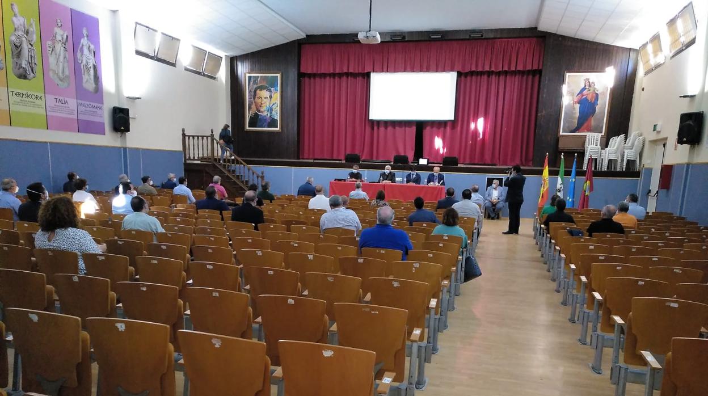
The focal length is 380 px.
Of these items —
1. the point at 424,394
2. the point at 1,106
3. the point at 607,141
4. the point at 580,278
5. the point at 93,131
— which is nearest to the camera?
the point at 424,394

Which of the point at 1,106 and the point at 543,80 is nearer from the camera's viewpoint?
the point at 1,106

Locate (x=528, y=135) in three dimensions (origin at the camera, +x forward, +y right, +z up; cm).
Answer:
(1392, 632, 225)

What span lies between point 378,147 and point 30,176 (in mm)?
10708

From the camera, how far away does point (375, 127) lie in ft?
50.0

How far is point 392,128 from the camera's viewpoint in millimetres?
15055

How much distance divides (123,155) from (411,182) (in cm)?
840

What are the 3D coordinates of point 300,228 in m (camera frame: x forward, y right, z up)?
(5.23, -0.72, -0.41)

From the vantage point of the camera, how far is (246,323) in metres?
2.45

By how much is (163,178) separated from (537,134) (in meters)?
12.5

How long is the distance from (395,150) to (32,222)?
39.5ft

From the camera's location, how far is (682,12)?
8500 millimetres

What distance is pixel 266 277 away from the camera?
2994mm

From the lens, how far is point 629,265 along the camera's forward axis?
3.35m

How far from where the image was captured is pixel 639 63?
1188 centimetres

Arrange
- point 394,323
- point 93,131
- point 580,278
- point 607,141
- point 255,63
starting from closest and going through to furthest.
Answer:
point 394,323 < point 580,278 < point 93,131 < point 607,141 < point 255,63

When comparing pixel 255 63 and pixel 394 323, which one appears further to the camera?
pixel 255 63

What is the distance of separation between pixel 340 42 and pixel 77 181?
10.8 metres

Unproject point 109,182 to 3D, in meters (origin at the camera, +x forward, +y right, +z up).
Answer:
(10.55, -6.71, 0.43)

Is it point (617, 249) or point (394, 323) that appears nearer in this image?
point (394, 323)

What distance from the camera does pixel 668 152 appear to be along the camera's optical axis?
371 inches

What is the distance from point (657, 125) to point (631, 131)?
2094 millimetres

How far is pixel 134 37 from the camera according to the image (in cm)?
1091
